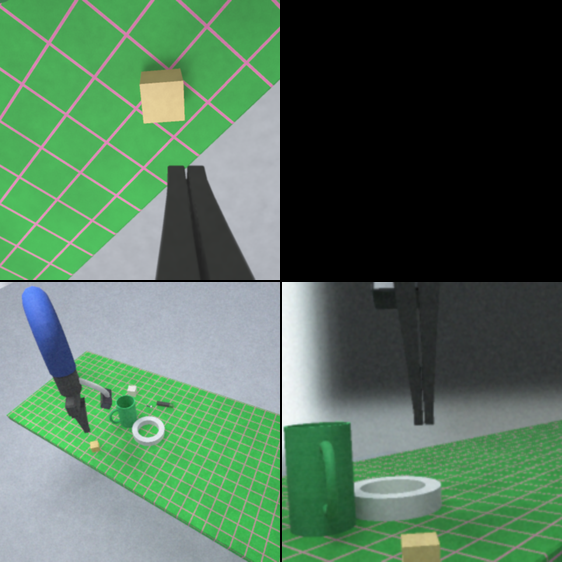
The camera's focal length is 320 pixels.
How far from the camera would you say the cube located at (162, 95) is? 0.192 metres
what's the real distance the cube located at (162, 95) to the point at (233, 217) 1.243 metres
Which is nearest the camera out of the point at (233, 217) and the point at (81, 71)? the point at (81, 71)
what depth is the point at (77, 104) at 0.226 metres
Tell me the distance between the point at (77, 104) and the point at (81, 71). 0.025 metres
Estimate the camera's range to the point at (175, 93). 0.191 metres
